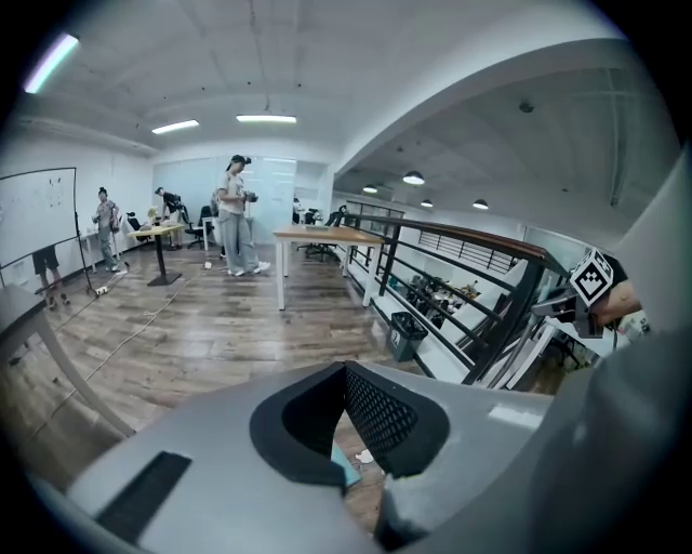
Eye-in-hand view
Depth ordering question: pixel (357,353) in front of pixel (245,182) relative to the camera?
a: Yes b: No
a

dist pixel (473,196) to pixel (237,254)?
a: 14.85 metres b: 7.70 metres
b

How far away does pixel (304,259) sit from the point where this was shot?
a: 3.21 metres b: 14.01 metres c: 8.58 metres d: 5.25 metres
a

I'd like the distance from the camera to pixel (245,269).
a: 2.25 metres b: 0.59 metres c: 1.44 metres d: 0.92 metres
a

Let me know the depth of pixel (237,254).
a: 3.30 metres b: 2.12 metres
b

